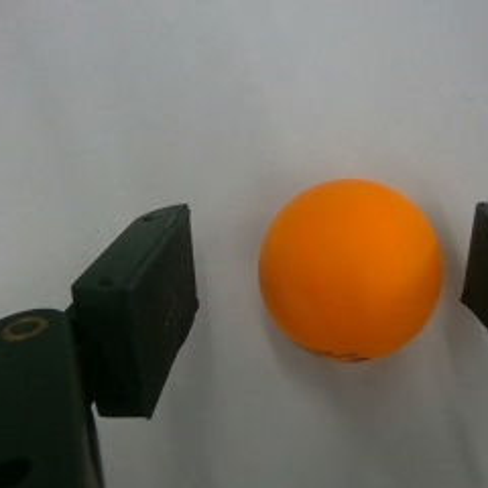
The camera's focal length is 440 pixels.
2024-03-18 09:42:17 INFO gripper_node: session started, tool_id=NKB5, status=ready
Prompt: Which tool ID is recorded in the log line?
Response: The recorded tool ID is NKB5.

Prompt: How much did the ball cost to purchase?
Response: The photo cannot show that.

Prompt: From the camera, how far is the orange ball at pixel (x=350, y=269)? Reply in plain English.
Response: The camera sees the orange ball at pixel (x=350, y=269) at a depth of 8.5 centimetres.

Prompt: Would a 2 centimetres slot accommodate the orange ball at pixel (x=350, y=269) widthwise? Write 1 for yes and 0 for no.
Response: 0

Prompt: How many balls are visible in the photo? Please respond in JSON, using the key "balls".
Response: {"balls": 1}

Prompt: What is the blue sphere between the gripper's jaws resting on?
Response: The sphere is in fact orange, and it rests on a plain, pale grey surface.

